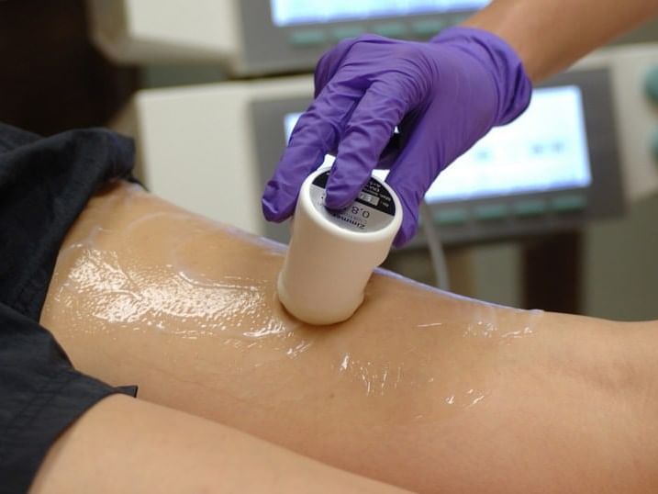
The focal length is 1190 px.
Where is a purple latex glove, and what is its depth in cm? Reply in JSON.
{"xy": [407, 101], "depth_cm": 67.8}
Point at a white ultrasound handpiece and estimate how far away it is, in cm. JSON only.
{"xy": [336, 250], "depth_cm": 59.6}
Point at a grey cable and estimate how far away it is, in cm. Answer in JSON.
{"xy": [435, 247], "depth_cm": 87.7}
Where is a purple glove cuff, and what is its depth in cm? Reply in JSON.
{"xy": [497, 61], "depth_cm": 76.6}
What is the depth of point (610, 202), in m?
0.979
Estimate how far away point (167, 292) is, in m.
0.669
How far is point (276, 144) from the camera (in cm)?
92.8
